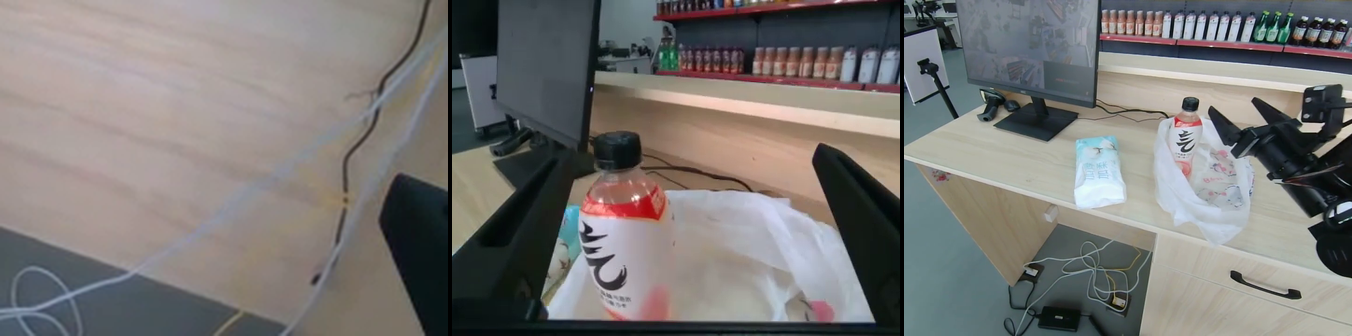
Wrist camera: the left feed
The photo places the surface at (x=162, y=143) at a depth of 1.23 m.
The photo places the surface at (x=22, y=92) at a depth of 1.20 m.
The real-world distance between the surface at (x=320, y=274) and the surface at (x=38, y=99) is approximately 0.55 m.
